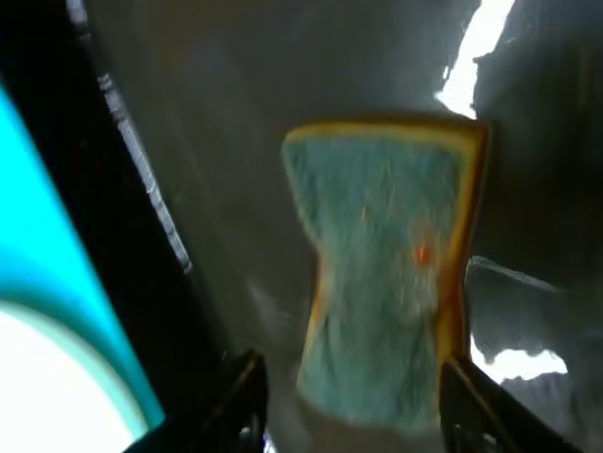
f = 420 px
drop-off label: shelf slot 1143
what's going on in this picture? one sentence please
a green-and-yellow sponge lies on a dark, shiny surface near two black gripper fingers, with something round and white over a bright blue area at the left.
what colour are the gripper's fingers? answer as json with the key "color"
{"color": "black"}
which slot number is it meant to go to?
slot 1143
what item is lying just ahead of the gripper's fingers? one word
sponge
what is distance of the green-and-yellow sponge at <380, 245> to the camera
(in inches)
4.8
